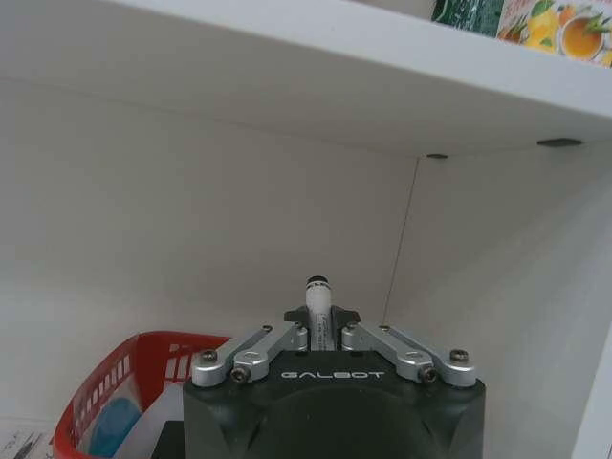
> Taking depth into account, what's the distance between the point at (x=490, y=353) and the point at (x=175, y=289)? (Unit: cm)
28.0cm
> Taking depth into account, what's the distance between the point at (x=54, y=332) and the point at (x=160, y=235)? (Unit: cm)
14.1cm
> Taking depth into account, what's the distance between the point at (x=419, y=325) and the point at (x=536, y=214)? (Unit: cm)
14.7cm
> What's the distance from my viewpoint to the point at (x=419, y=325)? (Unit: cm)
31.9cm
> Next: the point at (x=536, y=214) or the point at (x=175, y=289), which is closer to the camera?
The point at (x=536, y=214)
